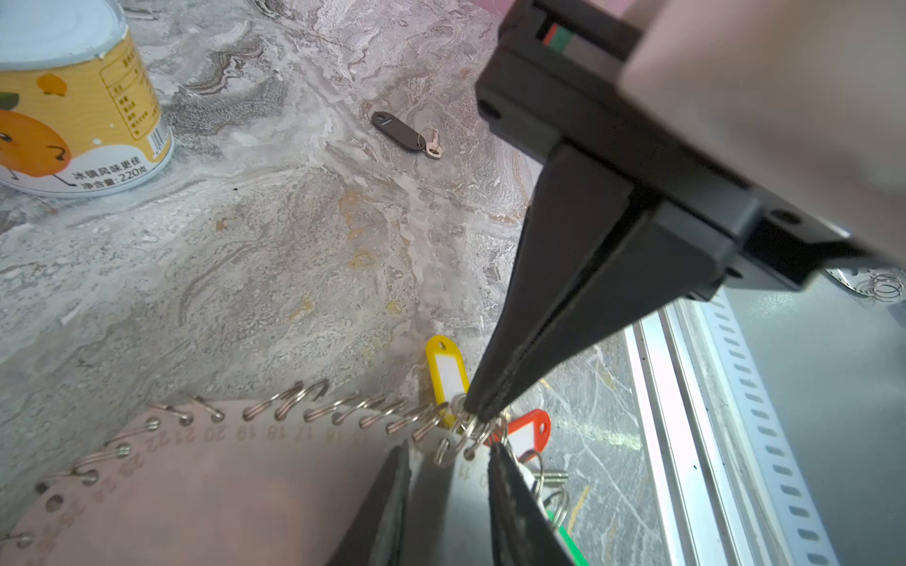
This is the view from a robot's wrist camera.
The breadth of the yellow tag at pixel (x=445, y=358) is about 18 millimeters.
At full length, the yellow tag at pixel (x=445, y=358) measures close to 30 millimeters.
